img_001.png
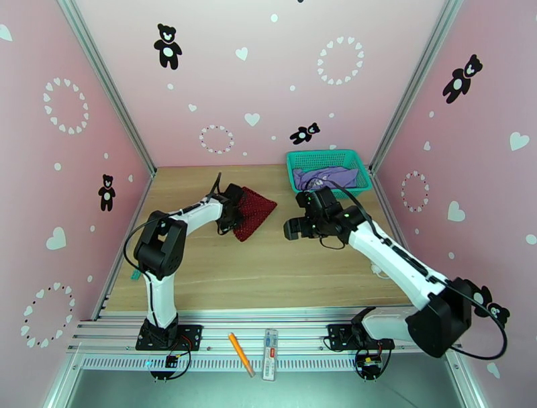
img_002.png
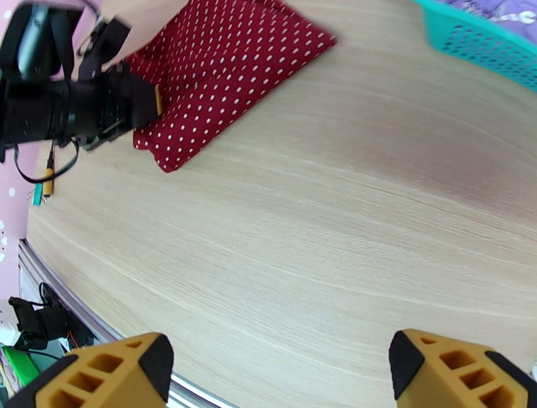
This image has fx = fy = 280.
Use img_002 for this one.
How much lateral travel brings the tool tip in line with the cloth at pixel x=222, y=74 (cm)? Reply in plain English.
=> Measured sideways from the fingers, the position of the cloth at pixel x=222, y=74 is 6.0 cm left.
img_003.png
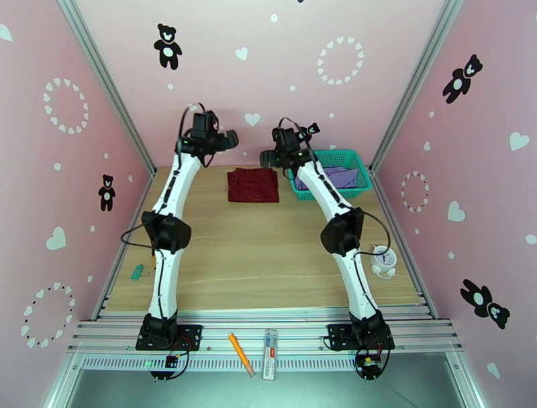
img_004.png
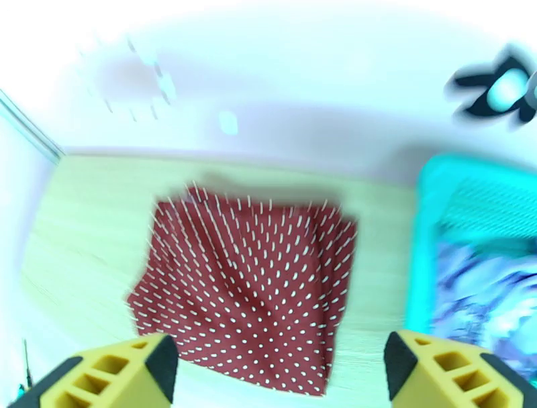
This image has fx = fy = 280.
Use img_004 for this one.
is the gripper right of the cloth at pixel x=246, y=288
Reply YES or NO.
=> YES
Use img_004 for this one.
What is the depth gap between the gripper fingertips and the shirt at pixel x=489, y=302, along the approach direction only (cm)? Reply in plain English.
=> The forward offset of the shirt at pixel x=489, y=302 from the gripper's fingertips along the tool axis is 10.4 cm.
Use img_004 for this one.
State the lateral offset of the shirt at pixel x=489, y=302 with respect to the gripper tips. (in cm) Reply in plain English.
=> Measured sideways from the fingers, the position of the shirt at pixel x=489, y=302 is 24.2 cm right.
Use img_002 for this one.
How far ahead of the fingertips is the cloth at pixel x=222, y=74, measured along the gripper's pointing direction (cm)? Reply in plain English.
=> The forward offset of the cloth at pixel x=222, y=74 from the gripper's fingertips along the tool axis is 25.7 cm.
